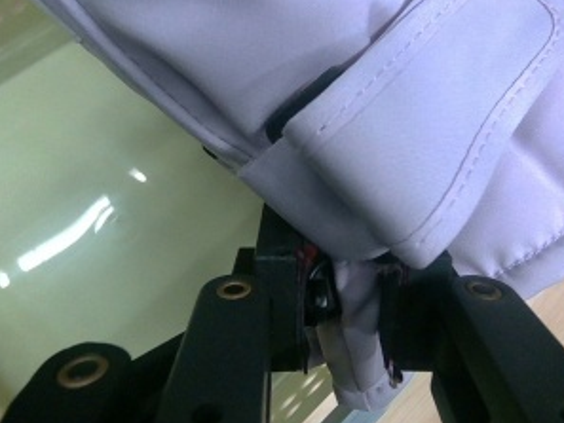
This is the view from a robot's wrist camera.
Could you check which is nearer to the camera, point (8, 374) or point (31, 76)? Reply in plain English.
Of the two, point (8, 374) and point (31, 76), the one nearest the camera is point (8, 374).
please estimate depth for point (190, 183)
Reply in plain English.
The distance between the lens and point (190, 183) is 0.255 meters.
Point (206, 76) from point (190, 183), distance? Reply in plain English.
Measured point to point, point (206, 76) and point (190, 183) are 0.194 meters apart.
